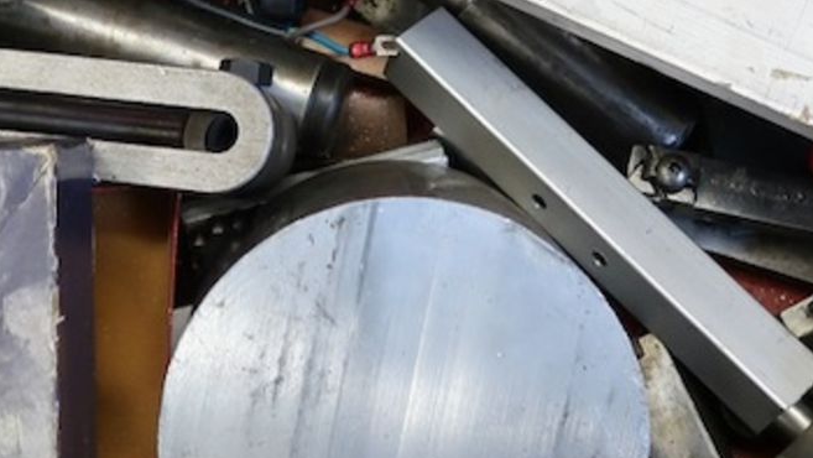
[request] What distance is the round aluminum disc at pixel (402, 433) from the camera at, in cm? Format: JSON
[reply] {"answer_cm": 60.8}
